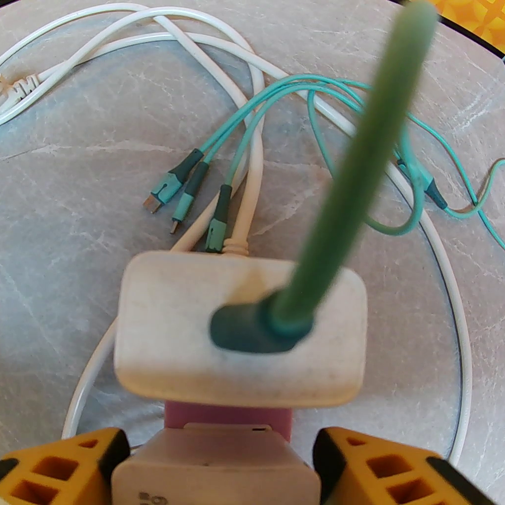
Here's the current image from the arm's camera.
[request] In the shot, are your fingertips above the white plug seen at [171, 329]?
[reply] No.
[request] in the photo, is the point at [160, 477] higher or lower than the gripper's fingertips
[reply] Lower.
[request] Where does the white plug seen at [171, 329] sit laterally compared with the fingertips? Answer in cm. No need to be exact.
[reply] Left by 1 cm.
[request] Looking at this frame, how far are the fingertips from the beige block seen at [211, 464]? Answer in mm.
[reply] 26 mm.
